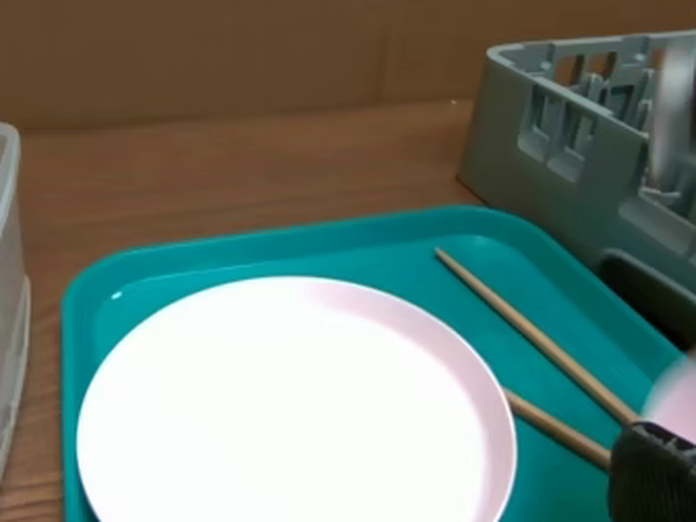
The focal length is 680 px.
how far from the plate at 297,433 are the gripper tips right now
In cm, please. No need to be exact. Around 22 cm, I'd say.
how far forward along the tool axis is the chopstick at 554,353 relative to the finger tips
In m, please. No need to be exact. Roughly 0.22 m ahead of the tips.
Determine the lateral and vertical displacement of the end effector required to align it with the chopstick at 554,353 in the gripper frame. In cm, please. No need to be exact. The sideways and vertical offset from the gripper's axis to the chopstick at 554,353 is 14 cm to the right and 15 cm down.
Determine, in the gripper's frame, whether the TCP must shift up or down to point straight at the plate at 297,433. In gripper coordinates, the vertical direction toward the plate at 297,433 is down.
